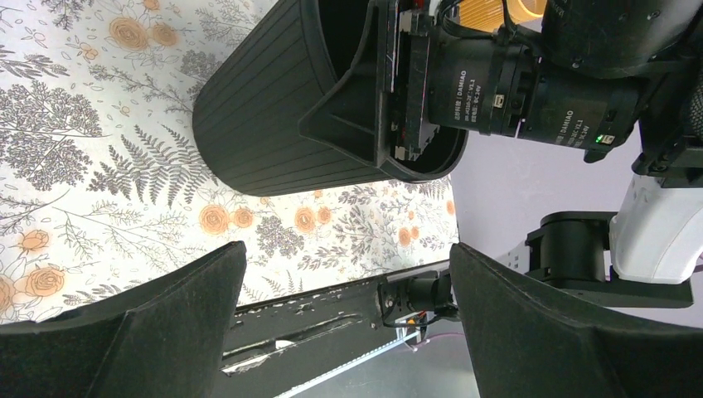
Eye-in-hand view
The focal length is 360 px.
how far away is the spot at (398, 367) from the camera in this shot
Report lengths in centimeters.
66.2 centimeters
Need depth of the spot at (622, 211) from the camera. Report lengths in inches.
12.4 inches
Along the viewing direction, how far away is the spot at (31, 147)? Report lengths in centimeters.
33.4 centimeters
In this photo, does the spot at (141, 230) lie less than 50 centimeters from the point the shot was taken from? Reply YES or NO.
YES
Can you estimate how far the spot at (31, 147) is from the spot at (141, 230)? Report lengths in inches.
4.8 inches
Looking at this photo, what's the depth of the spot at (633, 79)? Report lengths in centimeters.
17.2 centimeters
